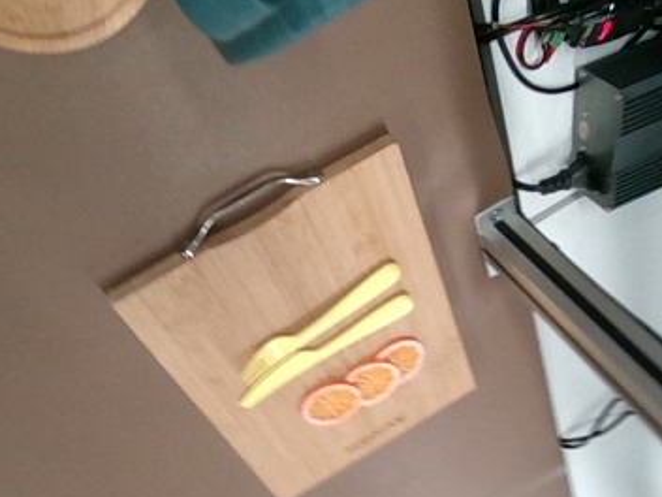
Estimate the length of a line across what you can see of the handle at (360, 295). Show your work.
True span ≈ 10.6 cm
Opposite edges: (300, 342), (400, 265)
Span in pixels = sqrt((400 - 300)^2 + (342 - 265)^2) = 126 px
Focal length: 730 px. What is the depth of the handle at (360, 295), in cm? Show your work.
Distance from the camera = focal length * true span / span in pixels = 730 * 10.6 / 126 = 61.4 cm
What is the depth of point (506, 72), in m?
0.574
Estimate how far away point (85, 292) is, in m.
0.521
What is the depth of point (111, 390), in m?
0.588
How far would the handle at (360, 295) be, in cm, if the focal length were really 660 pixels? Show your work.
Distance from the camera = focal length * true span / span in pixels = 660 * 10.6 / 126 = 55.5 cm
